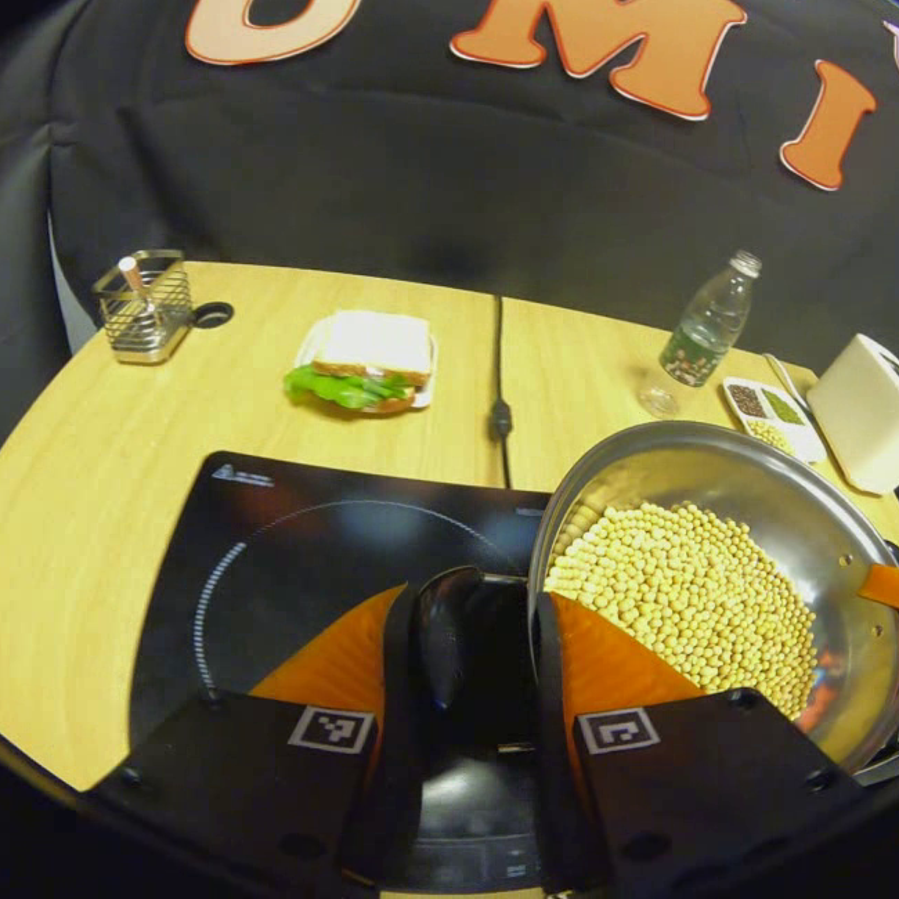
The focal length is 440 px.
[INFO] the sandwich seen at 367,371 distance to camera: 371 mm
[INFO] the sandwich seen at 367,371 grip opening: 105 mm
